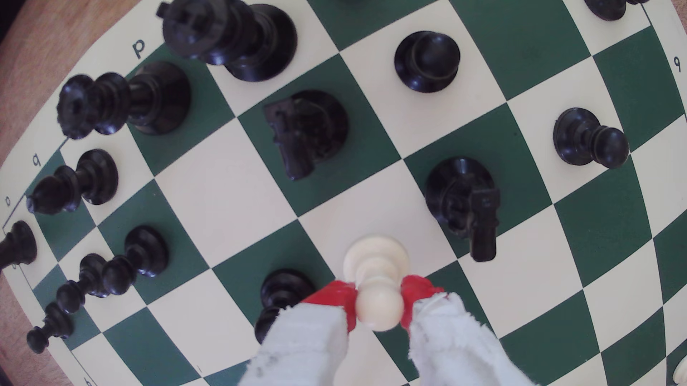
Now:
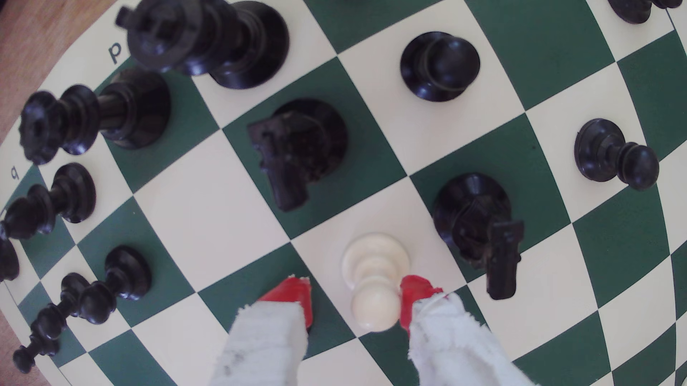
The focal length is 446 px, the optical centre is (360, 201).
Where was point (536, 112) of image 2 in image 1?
[516, 102]
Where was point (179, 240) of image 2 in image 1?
[195, 218]
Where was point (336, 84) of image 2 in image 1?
[338, 78]
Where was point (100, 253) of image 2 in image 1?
[120, 233]
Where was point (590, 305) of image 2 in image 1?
[575, 285]
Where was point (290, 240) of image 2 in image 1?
[297, 217]
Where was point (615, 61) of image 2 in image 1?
[591, 55]
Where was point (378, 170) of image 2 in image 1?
[375, 153]
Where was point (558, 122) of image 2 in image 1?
[538, 111]
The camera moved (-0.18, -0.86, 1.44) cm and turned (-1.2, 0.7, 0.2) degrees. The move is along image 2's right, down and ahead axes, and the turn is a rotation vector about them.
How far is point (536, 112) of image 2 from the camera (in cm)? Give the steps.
Match in image 1: (516, 102)
Lens distortion: too large to triangulate
Depth: about 11.0 cm
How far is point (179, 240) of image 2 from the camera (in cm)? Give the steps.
Match in image 1: (195, 218)
Lens distortion: too large to triangulate
Depth: about 12.3 cm
